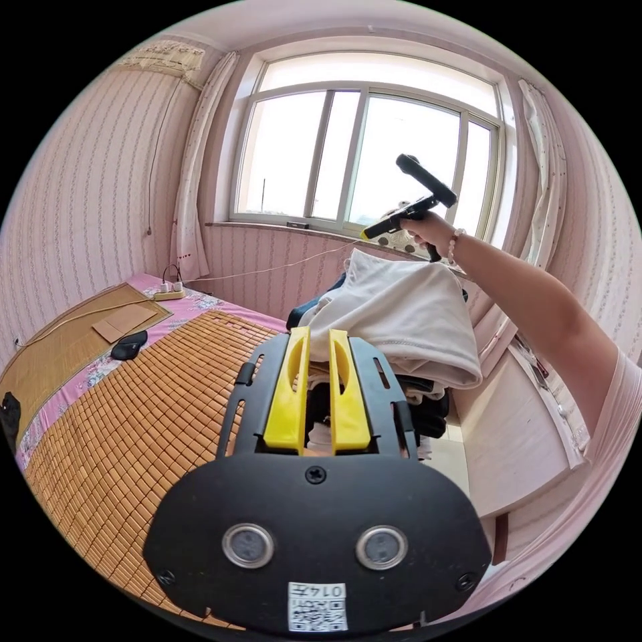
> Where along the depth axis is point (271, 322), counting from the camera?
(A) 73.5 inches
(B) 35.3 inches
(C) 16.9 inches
B
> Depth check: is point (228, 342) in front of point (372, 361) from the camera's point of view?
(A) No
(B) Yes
A
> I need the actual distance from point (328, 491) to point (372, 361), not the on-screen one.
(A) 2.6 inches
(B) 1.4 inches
A
